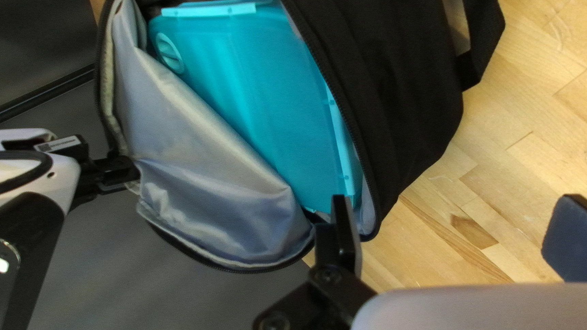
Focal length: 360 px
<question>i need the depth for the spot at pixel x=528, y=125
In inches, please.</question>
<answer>Around 10.3 inches.</answer>
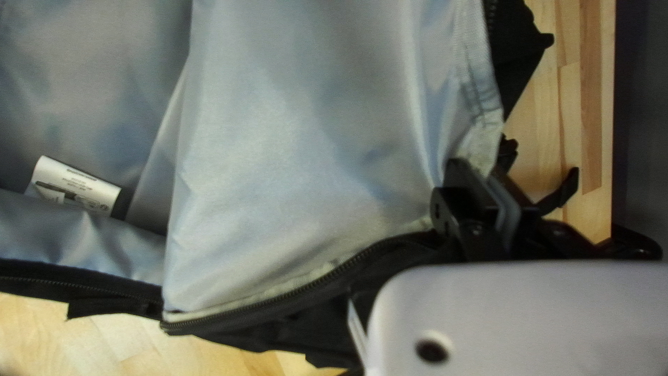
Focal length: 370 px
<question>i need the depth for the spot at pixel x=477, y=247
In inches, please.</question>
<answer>Around 4.4 inches.</answer>
